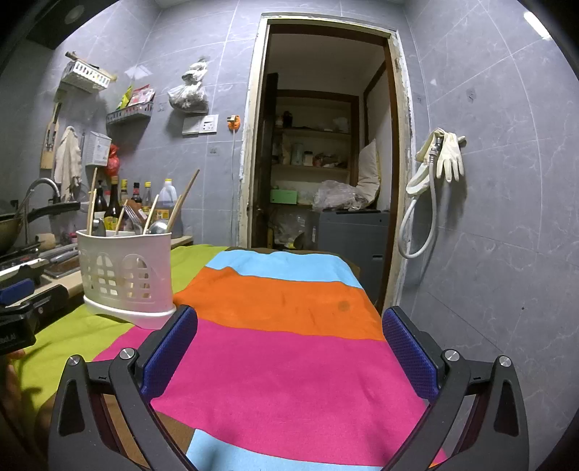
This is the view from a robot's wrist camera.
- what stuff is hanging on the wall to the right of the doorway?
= light-colored gloves and a looped white hose
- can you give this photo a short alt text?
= robot gripper over a colorful kitchen table
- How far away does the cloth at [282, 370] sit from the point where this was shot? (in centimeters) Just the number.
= 20.7
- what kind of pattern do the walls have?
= they're covered in grey tiles with thin lighter veins, kind of like marble.
